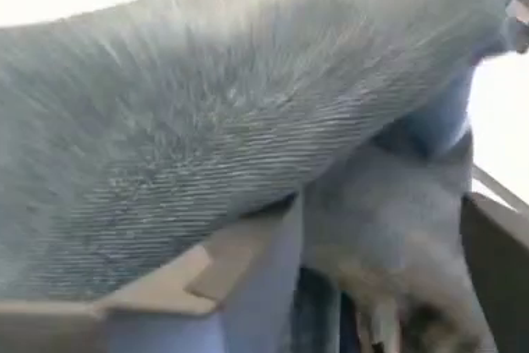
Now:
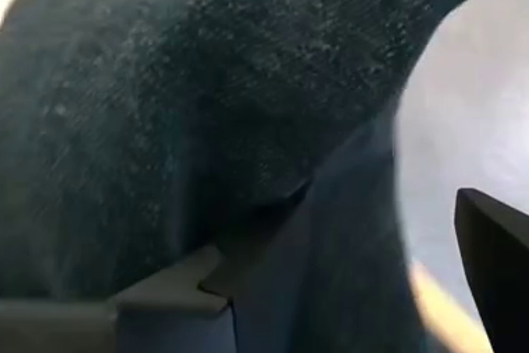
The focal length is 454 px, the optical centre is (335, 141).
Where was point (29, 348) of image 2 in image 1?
on the gripper
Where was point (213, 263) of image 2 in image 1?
on the gripper
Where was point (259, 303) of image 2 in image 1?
on the gripper
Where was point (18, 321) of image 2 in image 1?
on the gripper
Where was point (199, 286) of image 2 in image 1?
on the gripper
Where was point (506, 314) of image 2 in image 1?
on the gripper
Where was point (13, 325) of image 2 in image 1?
on the gripper
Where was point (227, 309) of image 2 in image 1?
on the gripper
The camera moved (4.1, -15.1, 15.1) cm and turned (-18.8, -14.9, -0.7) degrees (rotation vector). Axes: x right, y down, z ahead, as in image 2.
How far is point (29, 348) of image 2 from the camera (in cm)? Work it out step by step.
Match in image 1: it moves with the camera, so can't triangulate
Depth by eye ~ 3.6 cm
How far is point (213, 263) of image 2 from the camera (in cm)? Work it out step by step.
Match in image 1: it moves with the camera, so can't triangulate
Depth by eye ~ 6.8 cm
